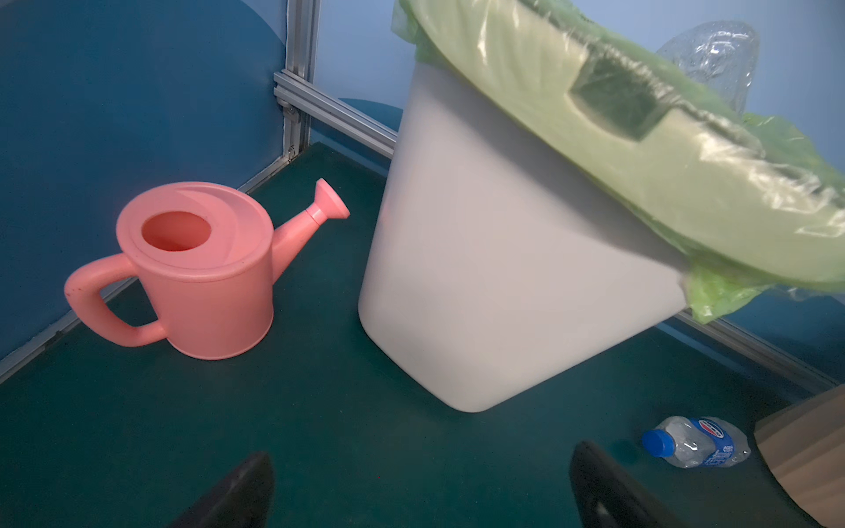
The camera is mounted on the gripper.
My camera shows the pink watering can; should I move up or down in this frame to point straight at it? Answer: In the wrist camera frame, the gripper points at the pink watering can by going up.
